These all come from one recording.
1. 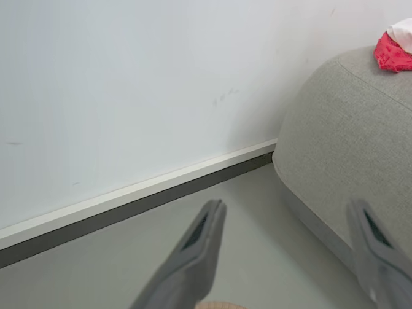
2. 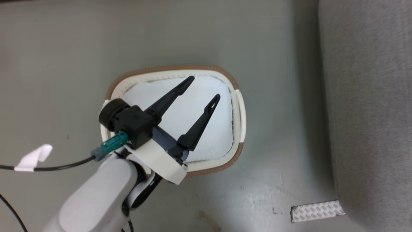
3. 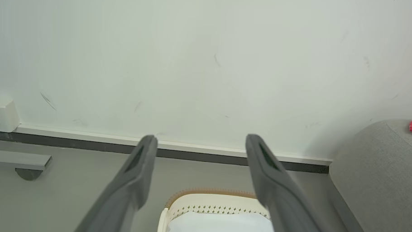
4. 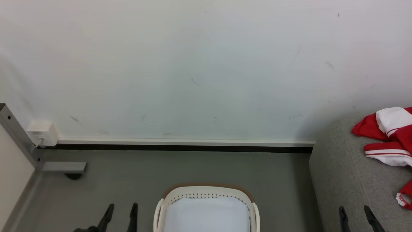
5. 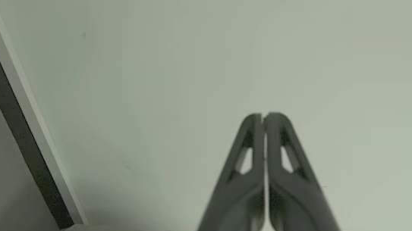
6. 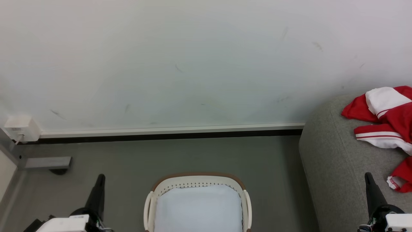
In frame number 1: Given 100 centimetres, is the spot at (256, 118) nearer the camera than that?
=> yes
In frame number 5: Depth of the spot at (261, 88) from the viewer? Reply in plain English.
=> The spot at (261, 88) has a depth from the camera of 61.6 centimetres.
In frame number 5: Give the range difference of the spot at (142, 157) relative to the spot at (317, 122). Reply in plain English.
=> The offset in depth of the spot at (142, 157) relative to the spot at (317, 122) is 10.9 centimetres.
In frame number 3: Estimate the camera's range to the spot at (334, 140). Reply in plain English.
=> The distance between the lens and the spot at (334, 140) is 78.9 centimetres.
